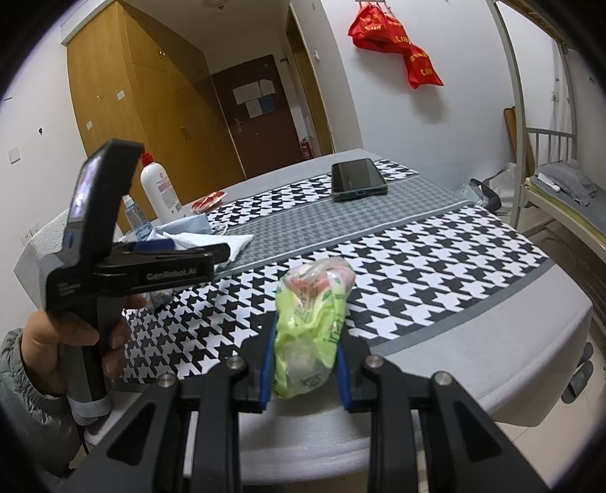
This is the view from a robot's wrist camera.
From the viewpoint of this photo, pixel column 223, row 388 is 6.2 centimetres away.
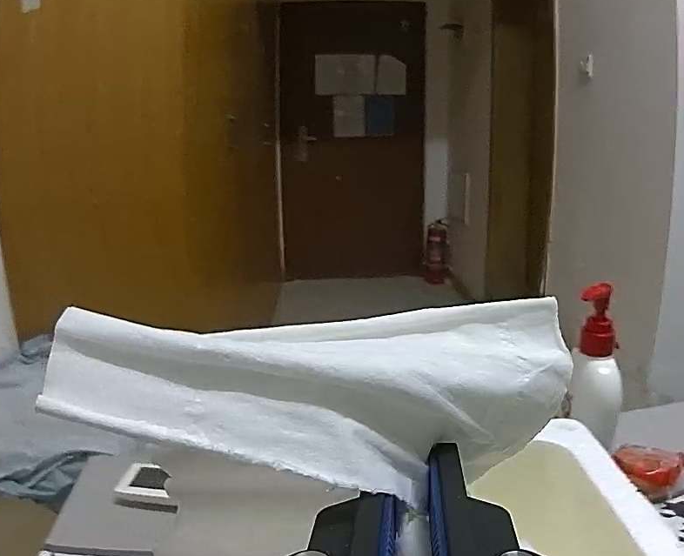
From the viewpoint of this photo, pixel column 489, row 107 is 275.1 centimetres away.
